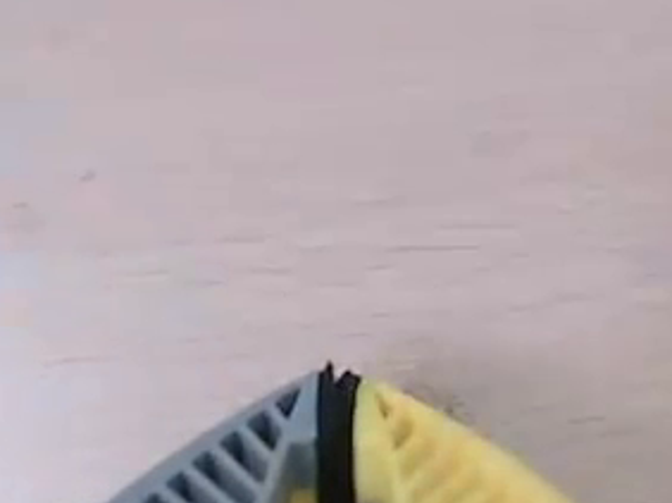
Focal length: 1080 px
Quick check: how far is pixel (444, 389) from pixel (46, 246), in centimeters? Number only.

6

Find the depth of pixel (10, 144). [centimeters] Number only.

17

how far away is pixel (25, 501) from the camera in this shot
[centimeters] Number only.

14

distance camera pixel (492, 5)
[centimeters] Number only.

17

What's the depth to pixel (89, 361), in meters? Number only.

0.15

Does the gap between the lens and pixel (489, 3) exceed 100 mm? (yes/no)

Yes.

